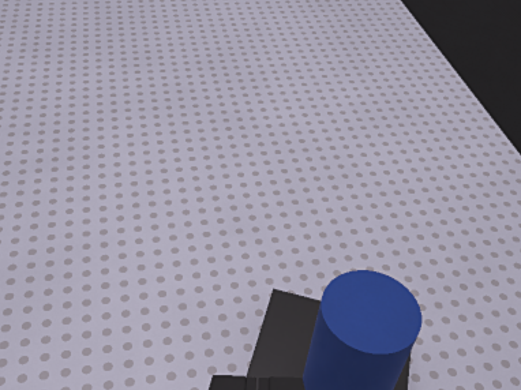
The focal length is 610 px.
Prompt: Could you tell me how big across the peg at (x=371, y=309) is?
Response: around 3.0 cm

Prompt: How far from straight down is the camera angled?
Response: around 46 deg

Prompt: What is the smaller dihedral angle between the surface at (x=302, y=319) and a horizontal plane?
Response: around 0 deg

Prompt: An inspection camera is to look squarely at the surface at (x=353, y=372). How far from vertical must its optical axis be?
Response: around 90 deg

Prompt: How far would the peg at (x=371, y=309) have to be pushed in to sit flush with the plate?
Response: around 6.1 cm

